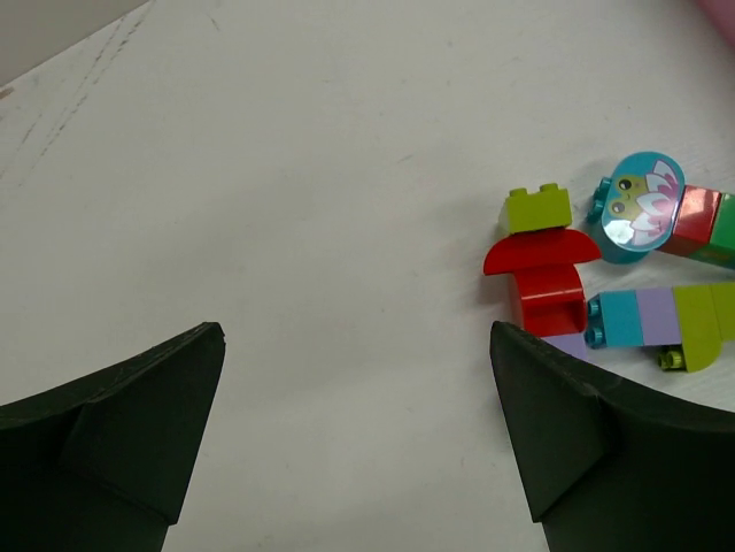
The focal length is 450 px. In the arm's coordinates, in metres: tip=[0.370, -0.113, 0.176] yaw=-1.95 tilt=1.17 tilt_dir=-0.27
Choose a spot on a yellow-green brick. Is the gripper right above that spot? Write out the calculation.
Yellow-green brick: pixel (544, 209)
Spot straight below the gripper: (419, 367)
Gap right in the image ≈ 0.078 m
Gap up in the image ≈ 0.074 m
Image right, in the arm's axes = (cos(yaw), sin(yaw)) = (cos(-1.95), sin(-1.95)) = (-0.370, -0.929)
Image up, in the arm's axes = (-sin(yaw), cos(yaw)) = (0.929, -0.370)
Move = gap right × image right + gap up × image up = 0.078 × (-0.370, -0.929) + 0.074 × (0.929, -0.370) = (0.040, -0.100) m
New position = tip + move = (0.370, -0.113) + (0.040, -0.100) = (0.410, -0.213) m
Length of the move = √(0.040² + (-0.100)²) = 0.108 m
Lined up (within 0.02 m)? 0.108 ≥ 0.02, so no
